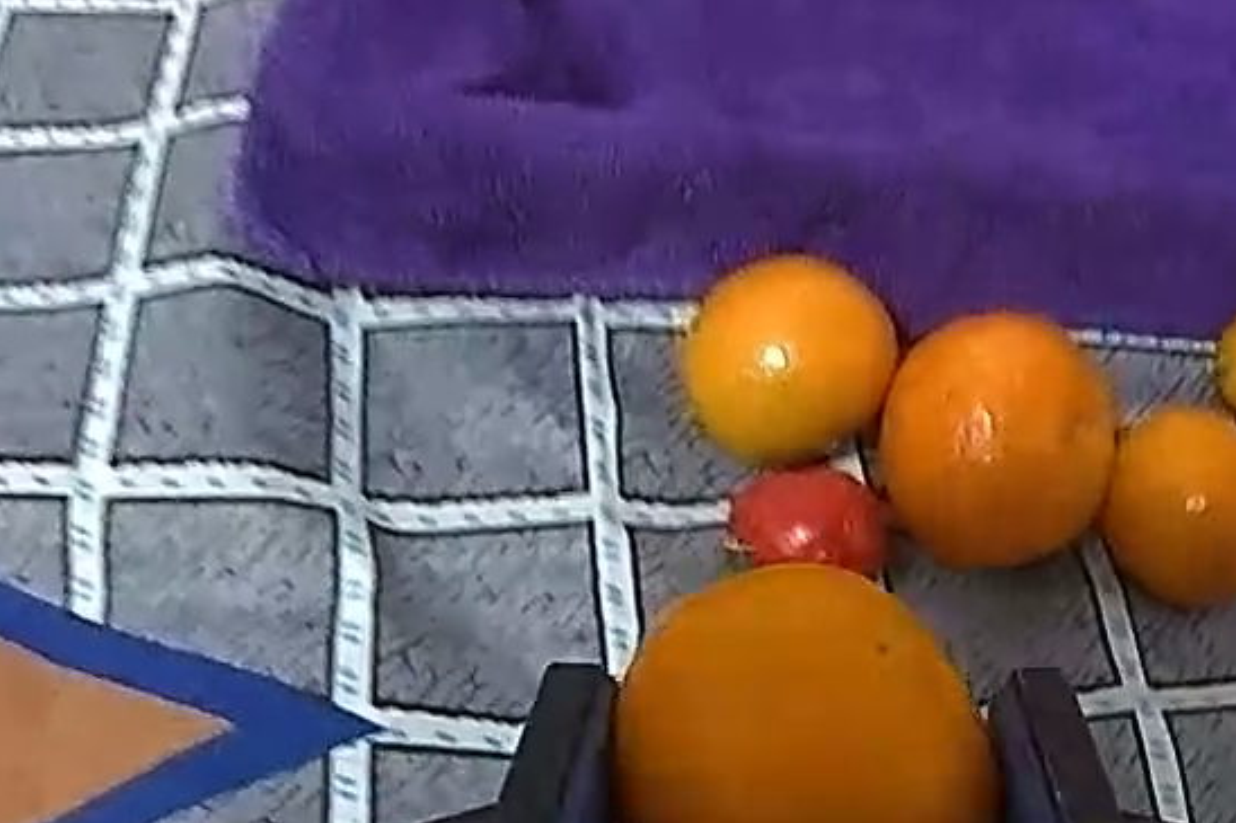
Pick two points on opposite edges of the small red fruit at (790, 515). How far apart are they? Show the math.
Physical size: about 2.3 cm
Edges: (729, 508), (884, 526)
Apparent size = sqrt((884 - 729)^2 + (526 - 508)^2) = 156 px
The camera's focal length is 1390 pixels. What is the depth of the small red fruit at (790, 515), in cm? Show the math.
Distance from the camera = focal length * physical size / apparent size = 1390 * 2.3 / 156 = 20.5 cm
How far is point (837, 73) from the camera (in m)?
0.287
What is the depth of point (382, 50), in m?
0.211
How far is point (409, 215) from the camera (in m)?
0.220
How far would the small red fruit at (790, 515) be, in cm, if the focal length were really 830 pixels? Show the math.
Distance from the camera = focal length * physical size / apparent size = 830 * 2.3 / 156 = 12.2 cm
